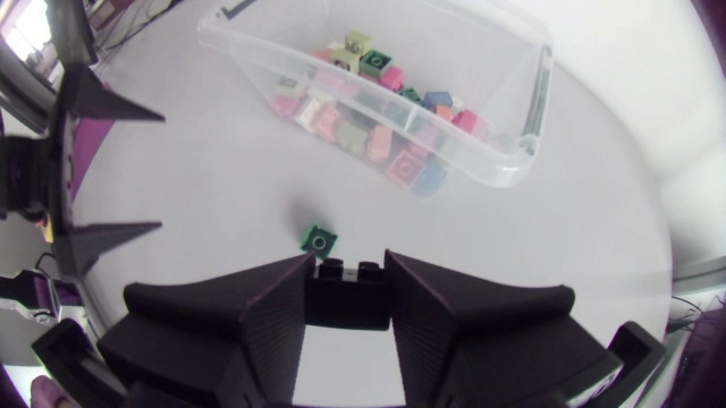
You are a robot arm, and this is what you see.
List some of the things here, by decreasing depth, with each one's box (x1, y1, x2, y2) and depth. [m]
1. pink toy brick: [380, 66, 405, 92], 0.302 m
2. green toy brick: [360, 50, 392, 80], 0.299 m
3. pink toy brick: [273, 96, 302, 119], 0.297 m
4. blue toy brick: [422, 92, 453, 111], 0.293 m
5. green toy brick: [345, 31, 372, 57], 0.289 m
6. pink toy brick: [436, 105, 455, 121], 0.287 m
7. green toy brick: [329, 49, 360, 75], 0.286 m
8. pink toy brick: [453, 109, 479, 134], 0.283 m
9. green toy brick: [301, 224, 338, 258], 0.264 m
10. clear plastic bin: [199, 0, 552, 196], 0.224 m
11. blue toy brick: [412, 162, 447, 198], 0.205 m
12. pink toy brick: [313, 70, 345, 91], 0.137 m
13. pink toy brick: [408, 125, 438, 159], 0.127 m

